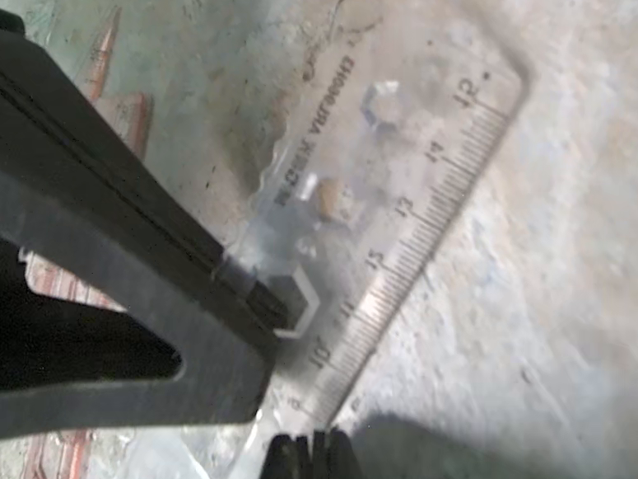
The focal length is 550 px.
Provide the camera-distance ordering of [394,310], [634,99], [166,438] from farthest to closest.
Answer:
[166,438]
[394,310]
[634,99]

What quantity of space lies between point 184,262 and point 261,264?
0.74 inches

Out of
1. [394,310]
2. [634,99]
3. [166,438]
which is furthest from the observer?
[166,438]

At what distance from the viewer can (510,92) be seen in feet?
0.28

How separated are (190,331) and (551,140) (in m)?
0.07

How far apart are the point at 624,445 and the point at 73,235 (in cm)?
8.4

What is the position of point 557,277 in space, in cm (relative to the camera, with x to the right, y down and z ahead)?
(3.3, 0.4, 8.0)

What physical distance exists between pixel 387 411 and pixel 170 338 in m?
0.04

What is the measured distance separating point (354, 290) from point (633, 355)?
0.140 feet

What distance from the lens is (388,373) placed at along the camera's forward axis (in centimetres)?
9.6

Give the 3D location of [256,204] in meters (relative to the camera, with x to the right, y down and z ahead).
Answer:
(-0.013, -0.007, 0.117)

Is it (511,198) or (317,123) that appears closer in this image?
(511,198)

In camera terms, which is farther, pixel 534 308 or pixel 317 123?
pixel 317 123

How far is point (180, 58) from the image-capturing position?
138 millimetres

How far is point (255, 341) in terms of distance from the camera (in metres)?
0.10

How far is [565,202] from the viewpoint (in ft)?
0.26

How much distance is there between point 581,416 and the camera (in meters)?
0.08

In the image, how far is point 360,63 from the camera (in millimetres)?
102

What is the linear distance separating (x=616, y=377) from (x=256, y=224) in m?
0.07

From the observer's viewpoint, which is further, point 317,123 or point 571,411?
point 317,123

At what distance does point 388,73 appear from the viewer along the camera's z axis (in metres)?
0.10

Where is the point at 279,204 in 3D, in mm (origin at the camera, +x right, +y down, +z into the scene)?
(-8, -7, 113)

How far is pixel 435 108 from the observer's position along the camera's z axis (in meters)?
0.09
